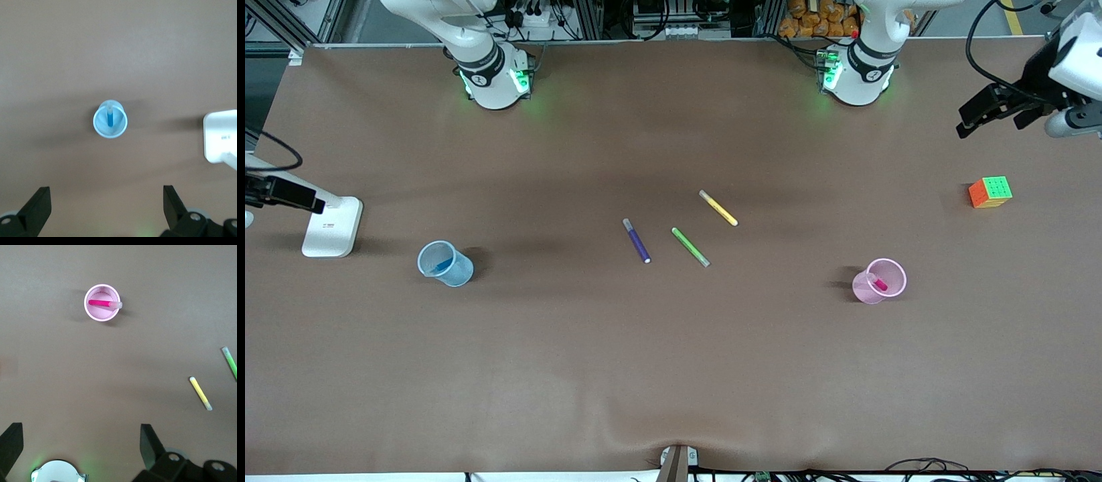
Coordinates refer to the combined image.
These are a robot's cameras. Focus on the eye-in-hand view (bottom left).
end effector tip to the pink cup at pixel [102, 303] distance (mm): 417
